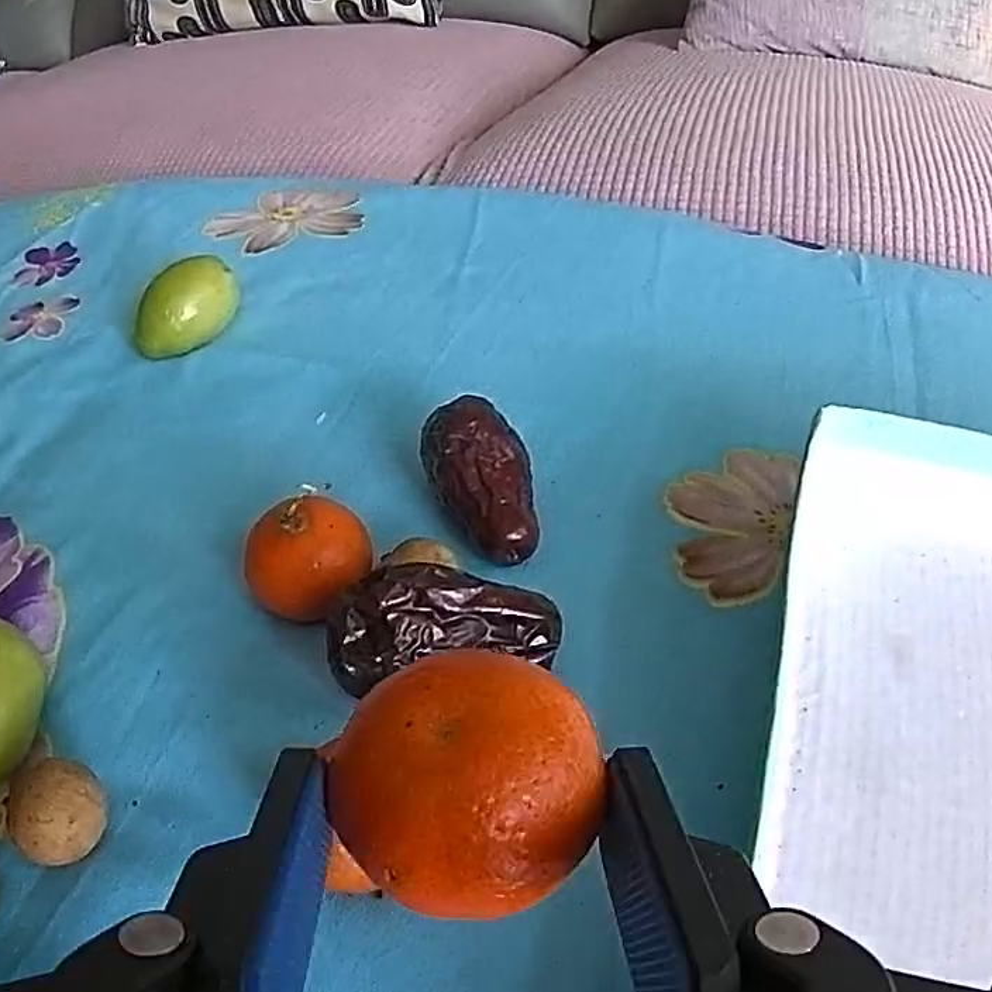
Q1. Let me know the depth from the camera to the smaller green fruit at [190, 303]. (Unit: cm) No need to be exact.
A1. Maybe 34 centimetres.

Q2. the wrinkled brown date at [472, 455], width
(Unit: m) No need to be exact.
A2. Maybe 0.03 metres.

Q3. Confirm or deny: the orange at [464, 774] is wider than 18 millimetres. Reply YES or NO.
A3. YES.

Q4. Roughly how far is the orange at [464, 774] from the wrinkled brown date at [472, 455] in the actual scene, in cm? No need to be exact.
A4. Roughly 15 centimetres.

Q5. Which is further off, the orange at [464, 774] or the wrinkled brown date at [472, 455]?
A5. Probably the wrinkled brown date.

